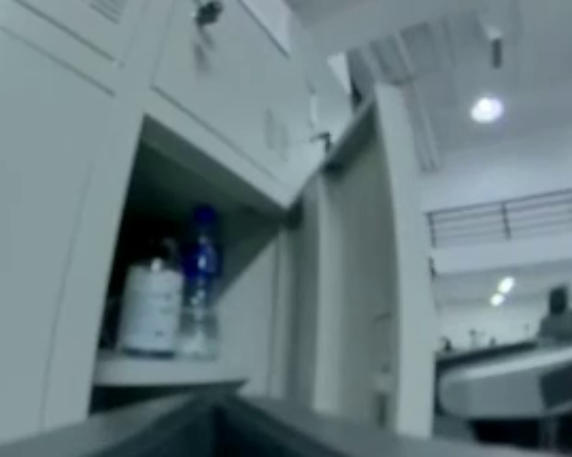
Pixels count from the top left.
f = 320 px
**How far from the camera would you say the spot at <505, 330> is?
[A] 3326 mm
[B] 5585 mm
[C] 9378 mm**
B

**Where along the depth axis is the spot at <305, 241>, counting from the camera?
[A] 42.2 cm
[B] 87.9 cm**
A

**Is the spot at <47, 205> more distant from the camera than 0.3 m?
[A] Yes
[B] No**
B

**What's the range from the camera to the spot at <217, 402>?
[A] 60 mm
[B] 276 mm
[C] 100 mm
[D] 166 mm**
C

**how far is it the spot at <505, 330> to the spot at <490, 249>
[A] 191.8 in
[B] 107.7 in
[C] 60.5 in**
C

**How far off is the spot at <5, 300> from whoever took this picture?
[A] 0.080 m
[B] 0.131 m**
B

